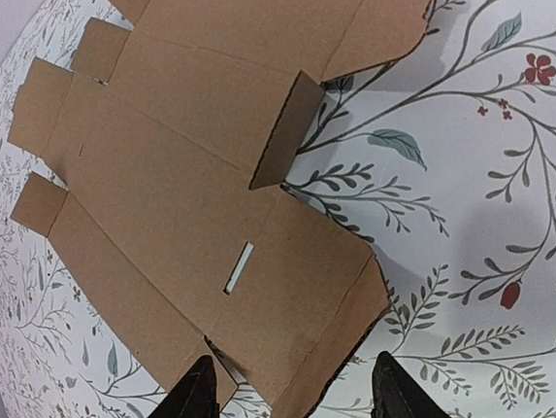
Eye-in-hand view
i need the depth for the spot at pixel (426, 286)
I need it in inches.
About 4.8 inches.
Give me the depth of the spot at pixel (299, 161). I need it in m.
About 0.150 metres.
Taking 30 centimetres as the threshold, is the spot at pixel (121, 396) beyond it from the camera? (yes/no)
No.
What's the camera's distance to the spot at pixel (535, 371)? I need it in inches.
About 3.8 inches.
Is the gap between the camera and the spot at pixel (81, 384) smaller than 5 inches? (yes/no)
No.
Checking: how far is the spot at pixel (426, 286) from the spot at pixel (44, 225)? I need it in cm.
About 28.1 centimetres.
